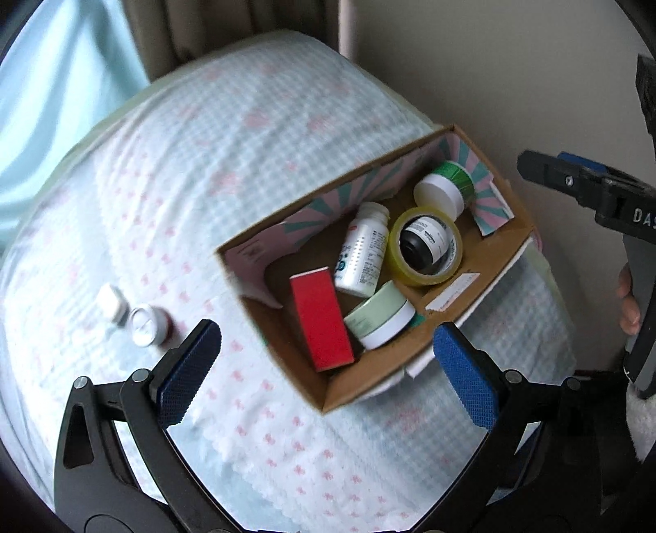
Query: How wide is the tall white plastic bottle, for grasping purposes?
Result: Best guess: 46 millimetres.
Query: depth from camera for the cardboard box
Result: It's about 269 millimetres away.
